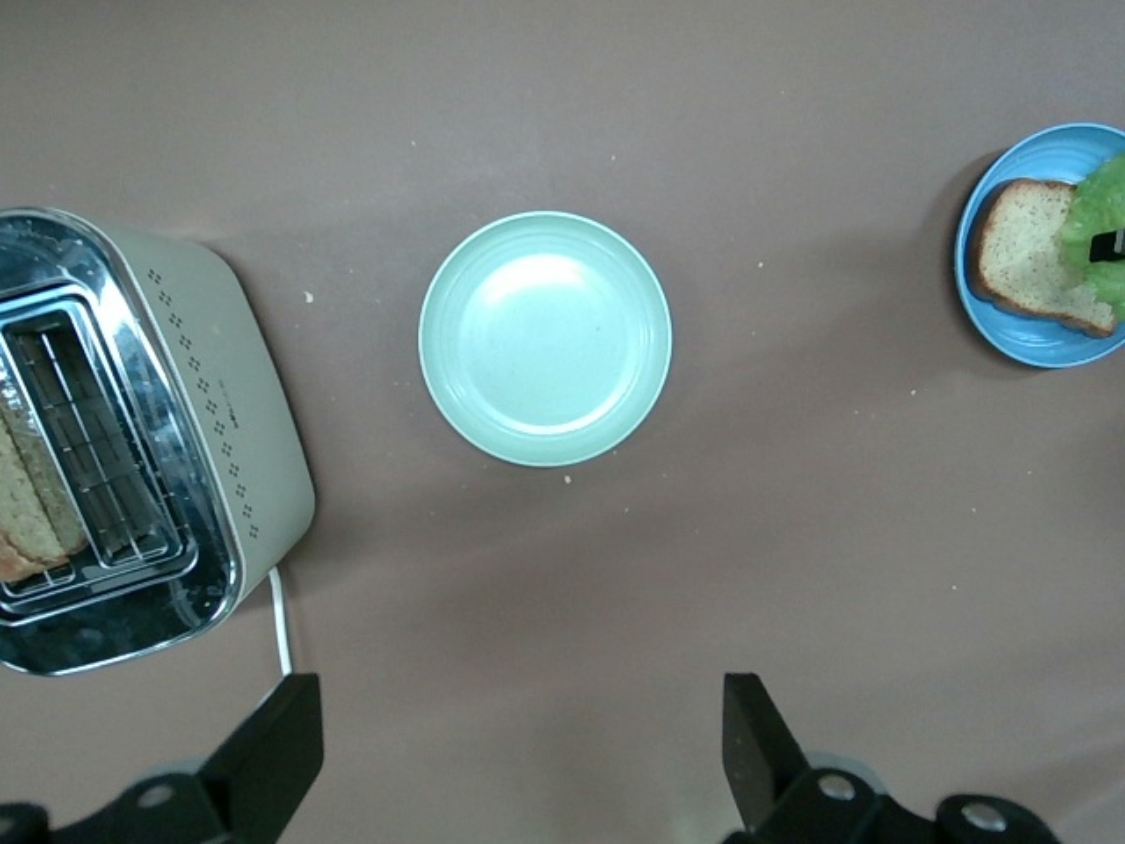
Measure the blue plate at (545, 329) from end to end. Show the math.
Physical span ≈ 19.8 cm
Endpoints: (544, 211), (544, 465)
Span in pixels = 465 - 211 = 254 px
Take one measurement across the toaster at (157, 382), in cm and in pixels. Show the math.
Physical span ≈ 24.6 cm
Endpoints: (157, 236), (157, 649)
Span in pixels = 649 - 236 = 413 px
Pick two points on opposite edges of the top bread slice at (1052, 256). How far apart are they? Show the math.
Physical span ≈ 10.5 cm
Endpoints: (1036, 315), (1073, 187)
Span in pixels = sqrt((1073 - 1036)^2 + (315 - 187)^2) = 133 px
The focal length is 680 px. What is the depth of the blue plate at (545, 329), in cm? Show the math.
Distance from the camera = focal length * physical span / span in pixels = 680 * 19.8 / 254 = 53.0 cm
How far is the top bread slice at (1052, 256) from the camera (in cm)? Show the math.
Distance from the camera = focal length * physical span / span in pixels = 680 * 10.5 / 133 = 53.7 cm
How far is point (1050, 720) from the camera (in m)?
0.66
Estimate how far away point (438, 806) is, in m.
0.61
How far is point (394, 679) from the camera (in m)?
0.59
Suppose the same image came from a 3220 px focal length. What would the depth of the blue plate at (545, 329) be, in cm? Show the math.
Distance from the camera = focal length * physical span / span in pixels = 3220 * 19.8 / 254 = 251.0 cm
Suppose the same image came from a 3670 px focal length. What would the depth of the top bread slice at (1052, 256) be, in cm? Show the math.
Distance from the camera = focal length * physical span / span in pixels = 3670 * 10.5 / 133 = 289.7 cm
